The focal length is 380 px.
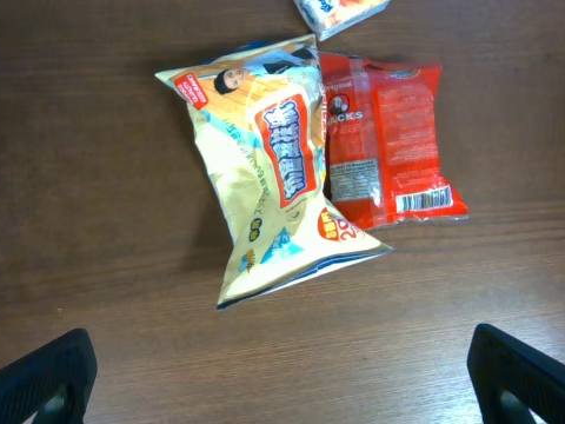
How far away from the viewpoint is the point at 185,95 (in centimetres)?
28.6

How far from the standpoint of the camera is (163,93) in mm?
332

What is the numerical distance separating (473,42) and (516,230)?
18.5 centimetres

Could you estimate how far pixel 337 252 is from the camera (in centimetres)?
26.6

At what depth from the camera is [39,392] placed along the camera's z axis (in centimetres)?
7.4

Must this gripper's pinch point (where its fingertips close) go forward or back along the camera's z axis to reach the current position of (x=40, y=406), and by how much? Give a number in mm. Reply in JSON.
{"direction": "back", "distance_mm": 20}

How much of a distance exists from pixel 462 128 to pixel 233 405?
320mm

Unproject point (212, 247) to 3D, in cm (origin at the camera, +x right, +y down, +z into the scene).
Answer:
(-5.9, 3.0, 32.4)

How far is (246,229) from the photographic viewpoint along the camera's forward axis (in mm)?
299

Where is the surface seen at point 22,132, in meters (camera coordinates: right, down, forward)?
(-0.216, -0.066, 0.316)

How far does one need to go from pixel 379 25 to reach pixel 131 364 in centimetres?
37.2

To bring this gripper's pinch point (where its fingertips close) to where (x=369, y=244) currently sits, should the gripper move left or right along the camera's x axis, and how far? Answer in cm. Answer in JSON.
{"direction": "right", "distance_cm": 6.2}

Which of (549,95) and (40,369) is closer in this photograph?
(40,369)

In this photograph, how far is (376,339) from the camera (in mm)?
331

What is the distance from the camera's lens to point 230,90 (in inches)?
11.18

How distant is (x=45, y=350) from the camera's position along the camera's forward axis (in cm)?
7.9

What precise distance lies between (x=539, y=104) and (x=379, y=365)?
11.56 inches

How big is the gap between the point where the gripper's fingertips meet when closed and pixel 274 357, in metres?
0.242

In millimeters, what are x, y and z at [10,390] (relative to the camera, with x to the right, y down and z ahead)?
(-48, 32, 67)

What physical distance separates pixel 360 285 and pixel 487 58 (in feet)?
0.830

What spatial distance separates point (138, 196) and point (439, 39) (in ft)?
1.032

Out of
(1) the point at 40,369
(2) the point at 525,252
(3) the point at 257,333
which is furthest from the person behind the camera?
(2) the point at 525,252

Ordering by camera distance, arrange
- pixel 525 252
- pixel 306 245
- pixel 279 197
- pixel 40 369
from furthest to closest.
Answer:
pixel 525 252
pixel 279 197
pixel 306 245
pixel 40 369

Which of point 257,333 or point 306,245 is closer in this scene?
point 306,245

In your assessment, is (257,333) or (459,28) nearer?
(257,333)

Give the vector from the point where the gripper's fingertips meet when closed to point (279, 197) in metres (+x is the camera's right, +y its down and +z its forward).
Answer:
(-0.002, -0.045, 0.192)

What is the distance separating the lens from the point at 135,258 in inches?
12.46
